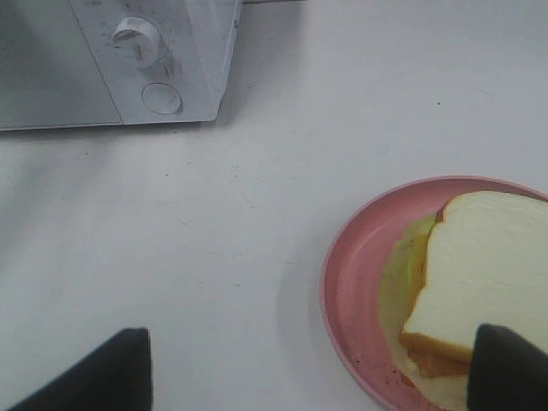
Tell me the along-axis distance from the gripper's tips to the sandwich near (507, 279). approximately 209 mm
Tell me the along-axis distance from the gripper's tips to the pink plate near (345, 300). approximately 251 mm
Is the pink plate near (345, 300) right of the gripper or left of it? right
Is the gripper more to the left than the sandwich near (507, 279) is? yes
